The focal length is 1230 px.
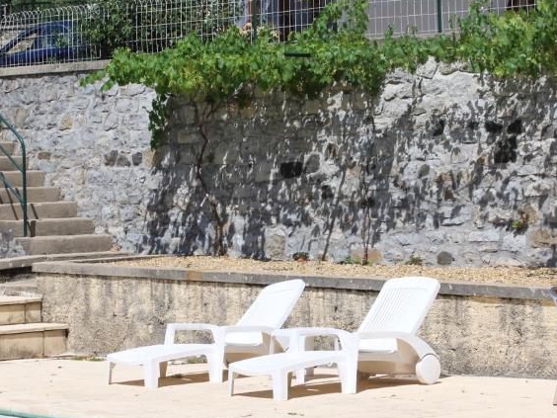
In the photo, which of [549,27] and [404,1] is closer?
[549,27]

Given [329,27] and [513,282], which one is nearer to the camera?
[513,282]

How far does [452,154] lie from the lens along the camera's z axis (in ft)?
35.4

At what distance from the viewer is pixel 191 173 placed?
12632mm

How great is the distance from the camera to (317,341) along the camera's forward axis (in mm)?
9751

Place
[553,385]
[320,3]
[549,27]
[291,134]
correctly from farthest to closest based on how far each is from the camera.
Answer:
[320,3]
[291,134]
[549,27]
[553,385]

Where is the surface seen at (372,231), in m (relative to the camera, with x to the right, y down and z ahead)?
(0.86, 0.21, 11.32)

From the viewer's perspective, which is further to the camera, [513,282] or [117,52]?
[117,52]

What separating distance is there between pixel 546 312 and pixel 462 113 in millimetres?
2911

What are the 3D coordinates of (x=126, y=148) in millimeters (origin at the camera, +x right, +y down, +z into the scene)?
(-1631, -648, 13187)

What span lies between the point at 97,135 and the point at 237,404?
6061 mm

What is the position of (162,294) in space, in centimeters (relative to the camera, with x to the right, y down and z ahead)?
(-100, 74, 1054)

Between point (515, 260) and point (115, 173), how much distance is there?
15.7ft

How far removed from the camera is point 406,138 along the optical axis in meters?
11.1

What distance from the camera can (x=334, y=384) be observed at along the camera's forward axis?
29.2 feet

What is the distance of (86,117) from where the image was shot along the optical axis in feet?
44.3

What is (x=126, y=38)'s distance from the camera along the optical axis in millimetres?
13638

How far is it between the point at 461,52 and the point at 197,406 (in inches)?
169

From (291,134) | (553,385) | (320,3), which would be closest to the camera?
(553,385)

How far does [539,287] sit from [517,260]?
1.98 metres

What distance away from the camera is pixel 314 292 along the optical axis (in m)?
9.56

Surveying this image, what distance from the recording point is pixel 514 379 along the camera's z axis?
8509 millimetres

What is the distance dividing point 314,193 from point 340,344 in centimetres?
267
